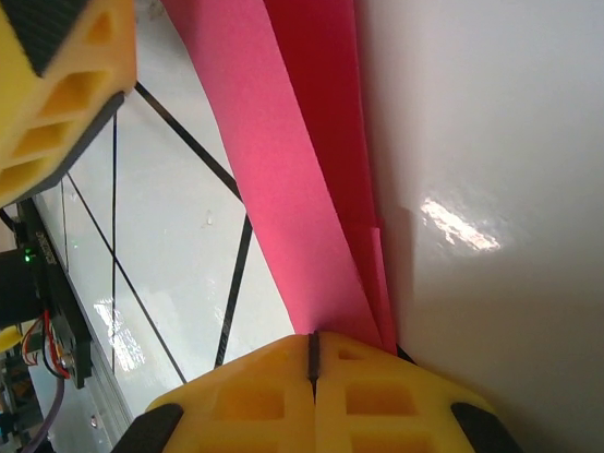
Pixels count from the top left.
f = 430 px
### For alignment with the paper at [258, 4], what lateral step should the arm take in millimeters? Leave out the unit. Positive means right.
-11

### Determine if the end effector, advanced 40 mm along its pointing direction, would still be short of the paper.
no

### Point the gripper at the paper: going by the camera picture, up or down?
up

